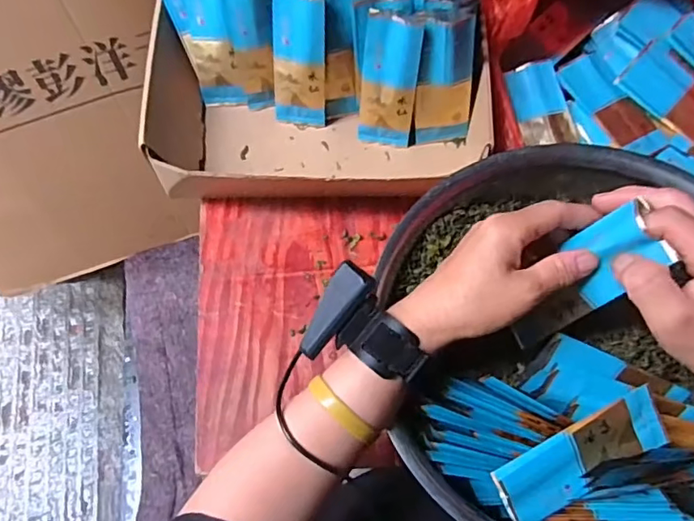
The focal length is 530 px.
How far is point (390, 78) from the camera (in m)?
0.52
